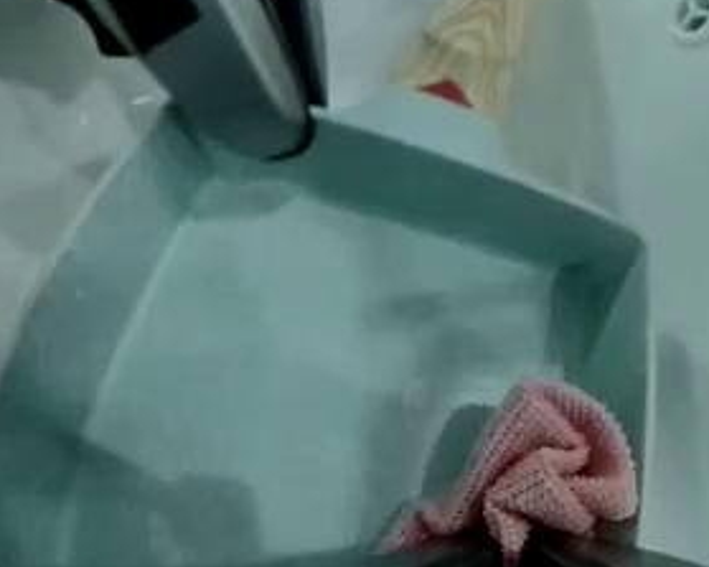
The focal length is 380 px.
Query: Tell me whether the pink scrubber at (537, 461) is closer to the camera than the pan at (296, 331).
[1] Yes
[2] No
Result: [1] Yes
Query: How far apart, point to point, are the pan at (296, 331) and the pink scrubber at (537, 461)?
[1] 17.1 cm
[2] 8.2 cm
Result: [2] 8.2 cm
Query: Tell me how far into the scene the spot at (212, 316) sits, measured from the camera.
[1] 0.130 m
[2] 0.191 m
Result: [1] 0.130 m
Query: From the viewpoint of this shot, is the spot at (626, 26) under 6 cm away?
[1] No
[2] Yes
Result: [1] No
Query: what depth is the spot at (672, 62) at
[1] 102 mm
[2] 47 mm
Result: [1] 102 mm
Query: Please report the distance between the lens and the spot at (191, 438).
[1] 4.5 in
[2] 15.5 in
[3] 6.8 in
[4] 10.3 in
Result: [1] 4.5 in
